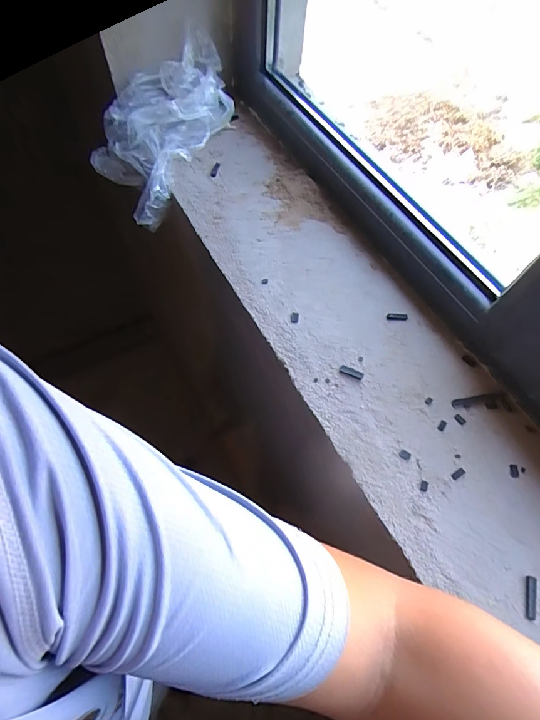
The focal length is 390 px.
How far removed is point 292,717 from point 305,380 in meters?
1.950

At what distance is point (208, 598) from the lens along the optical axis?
165 millimetres

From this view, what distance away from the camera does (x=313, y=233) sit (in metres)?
0.606

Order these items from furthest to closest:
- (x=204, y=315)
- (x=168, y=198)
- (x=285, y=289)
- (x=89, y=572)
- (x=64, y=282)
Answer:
1. (x=64, y=282)
2. (x=204, y=315)
3. (x=168, y=198)
4. (x=285, y=289)
5. (x=89, y=572)

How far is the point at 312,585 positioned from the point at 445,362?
0.395 metres

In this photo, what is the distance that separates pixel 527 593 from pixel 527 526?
0.066m

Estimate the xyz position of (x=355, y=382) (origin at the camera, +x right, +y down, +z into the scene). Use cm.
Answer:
(10.9, 2.9, 49.3)

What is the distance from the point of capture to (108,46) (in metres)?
0.615

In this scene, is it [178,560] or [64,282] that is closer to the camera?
[178,560]

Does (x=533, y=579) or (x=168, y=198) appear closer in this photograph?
(x=533, y=579)

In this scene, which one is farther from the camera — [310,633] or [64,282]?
[64,282]

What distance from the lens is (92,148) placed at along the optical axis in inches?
25.78

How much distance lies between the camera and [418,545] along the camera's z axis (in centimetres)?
41.1

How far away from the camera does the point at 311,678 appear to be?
0.602 feet

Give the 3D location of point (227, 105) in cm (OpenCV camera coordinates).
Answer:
(-7.5, -45.2, 68.4)

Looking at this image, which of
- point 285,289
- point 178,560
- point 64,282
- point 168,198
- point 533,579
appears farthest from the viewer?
point 64,282

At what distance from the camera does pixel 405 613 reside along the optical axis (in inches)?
8.71

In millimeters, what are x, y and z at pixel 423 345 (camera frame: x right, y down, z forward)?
(207, -19, 521)

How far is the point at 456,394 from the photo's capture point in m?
0.491

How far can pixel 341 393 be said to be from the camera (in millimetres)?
487

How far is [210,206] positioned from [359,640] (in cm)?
59.7

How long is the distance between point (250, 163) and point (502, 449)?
583 millimetres

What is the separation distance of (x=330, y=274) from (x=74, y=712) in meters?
0.523
